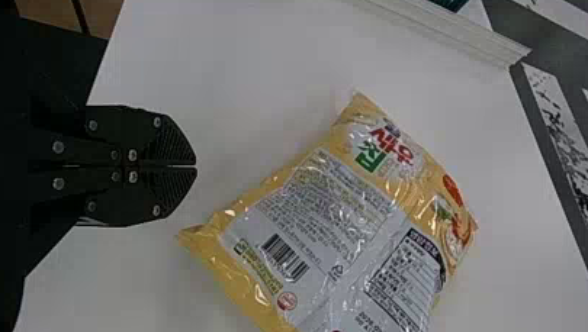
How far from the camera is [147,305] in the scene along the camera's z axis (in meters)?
0.211

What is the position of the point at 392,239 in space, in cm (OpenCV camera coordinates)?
(7.3, 5.5, 23.5)

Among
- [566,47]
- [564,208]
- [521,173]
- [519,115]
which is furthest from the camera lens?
[566,47]

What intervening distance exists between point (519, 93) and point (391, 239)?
8.108 ft

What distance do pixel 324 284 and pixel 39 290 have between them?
17.6cm

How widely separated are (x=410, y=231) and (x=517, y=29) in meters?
3.170

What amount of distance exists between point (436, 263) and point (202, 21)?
0.321 meters

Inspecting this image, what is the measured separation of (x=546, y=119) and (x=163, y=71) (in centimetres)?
263.4

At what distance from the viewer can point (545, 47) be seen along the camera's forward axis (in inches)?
104.95

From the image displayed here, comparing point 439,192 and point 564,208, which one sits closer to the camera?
point 439,192

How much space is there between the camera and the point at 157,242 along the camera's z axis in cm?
22.9

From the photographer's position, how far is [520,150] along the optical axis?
0.468m

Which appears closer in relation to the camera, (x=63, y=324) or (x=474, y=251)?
(x=63, y=324)

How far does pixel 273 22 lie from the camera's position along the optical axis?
1.223ft

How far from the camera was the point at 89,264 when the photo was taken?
0.207 m

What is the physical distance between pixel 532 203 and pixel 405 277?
0.316 metres

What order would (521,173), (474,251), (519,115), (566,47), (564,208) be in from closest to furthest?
(474,251)
(521,173)
(519,115)
(564,208)
(566,47)

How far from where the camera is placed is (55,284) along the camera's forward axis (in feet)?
0.644

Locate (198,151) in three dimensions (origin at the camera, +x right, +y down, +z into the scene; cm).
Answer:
(-8.3, -1.3, 27.2)

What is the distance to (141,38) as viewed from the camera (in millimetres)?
294

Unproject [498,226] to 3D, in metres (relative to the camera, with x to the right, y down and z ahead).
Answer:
(0.249, 0.074, 0.381)

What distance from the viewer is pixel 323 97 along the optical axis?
0.354 m

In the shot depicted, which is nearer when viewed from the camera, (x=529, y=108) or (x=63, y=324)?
(x=63, y=324)
